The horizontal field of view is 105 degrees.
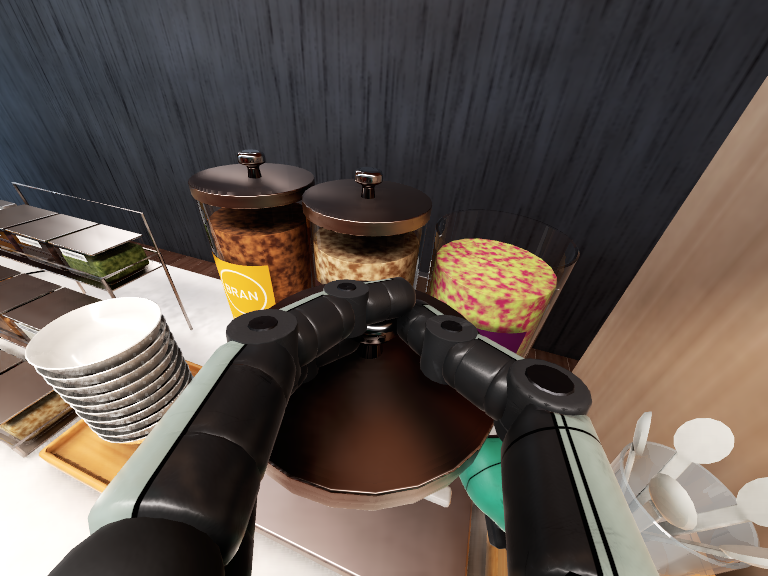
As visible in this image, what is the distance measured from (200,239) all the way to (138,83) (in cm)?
118.0

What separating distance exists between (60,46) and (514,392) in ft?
11.688

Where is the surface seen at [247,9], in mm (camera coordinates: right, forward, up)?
(-741, 1591, 1511)

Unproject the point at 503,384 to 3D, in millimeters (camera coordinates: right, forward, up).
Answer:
(33, 82, -27)

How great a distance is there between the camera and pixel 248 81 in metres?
1.794

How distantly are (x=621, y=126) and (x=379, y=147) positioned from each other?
1192 mm

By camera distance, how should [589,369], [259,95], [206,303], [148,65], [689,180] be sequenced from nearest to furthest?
[589,369] → [206,303] → [689,180] → [259,95] → [148,65]

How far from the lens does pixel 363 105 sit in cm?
165.5

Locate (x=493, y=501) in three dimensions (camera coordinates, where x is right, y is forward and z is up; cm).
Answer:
(7.7, 20.6, -15.0)

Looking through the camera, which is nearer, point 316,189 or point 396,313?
point 396,313

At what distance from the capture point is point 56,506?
1.572 feet

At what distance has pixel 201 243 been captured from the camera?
272.6 cm

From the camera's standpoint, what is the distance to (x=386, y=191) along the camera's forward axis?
288 millimetres

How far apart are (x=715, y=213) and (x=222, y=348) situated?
66.4cm

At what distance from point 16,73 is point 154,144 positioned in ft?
4.348

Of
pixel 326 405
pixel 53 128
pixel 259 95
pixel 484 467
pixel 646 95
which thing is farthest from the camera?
pixel 53 128

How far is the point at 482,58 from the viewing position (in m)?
1.381

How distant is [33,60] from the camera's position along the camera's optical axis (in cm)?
224.3

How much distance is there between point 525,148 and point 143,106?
2.631m

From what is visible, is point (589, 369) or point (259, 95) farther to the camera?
point (259, 95)

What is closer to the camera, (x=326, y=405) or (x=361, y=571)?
(x=326, y=405)

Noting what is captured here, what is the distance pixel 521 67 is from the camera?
4.438 feet

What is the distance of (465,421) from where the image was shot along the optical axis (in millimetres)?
110
